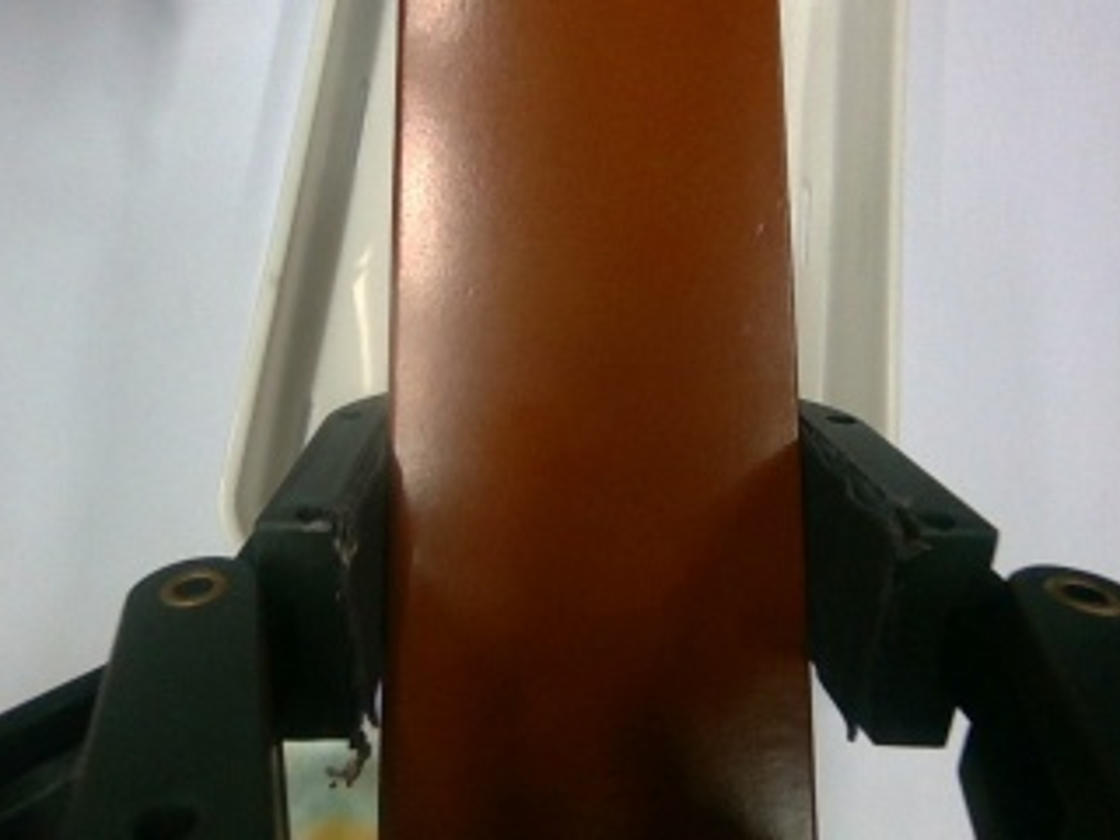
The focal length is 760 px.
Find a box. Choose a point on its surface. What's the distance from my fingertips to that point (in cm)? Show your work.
Where the fingertips would meet: pixel (569, 477), depth ~ 11.2 cm
Box: pixel (586, 264), depth ~ 8.0 cm
Forward = object depth - fingertip depth = 8.0 - 11.2 = -3.2 cm
Right of the fingertips ~ -0.1 cm
Down from the fingertips ~ -2.5 cm
Straight-line distance = sqrt(forward**2 + right**2 + down**2) = sqrt((-3.2)**2 + (-0.1)**2 + (-2.5)**2) = 4.1 cm
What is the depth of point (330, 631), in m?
0.068
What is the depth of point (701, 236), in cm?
8.0
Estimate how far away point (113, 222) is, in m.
0.245
